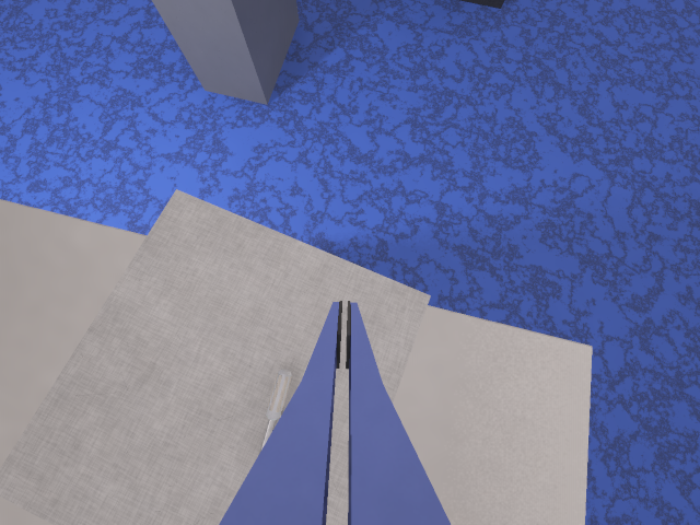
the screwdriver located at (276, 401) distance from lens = 308mm.
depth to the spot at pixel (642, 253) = 1085mm.
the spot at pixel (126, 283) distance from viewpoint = 350mm.
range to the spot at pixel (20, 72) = 1214mm.
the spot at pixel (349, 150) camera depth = 1161mm.
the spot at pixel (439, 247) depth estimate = 1072mm.
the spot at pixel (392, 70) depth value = 1260mm.
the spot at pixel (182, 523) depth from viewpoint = 294mm.
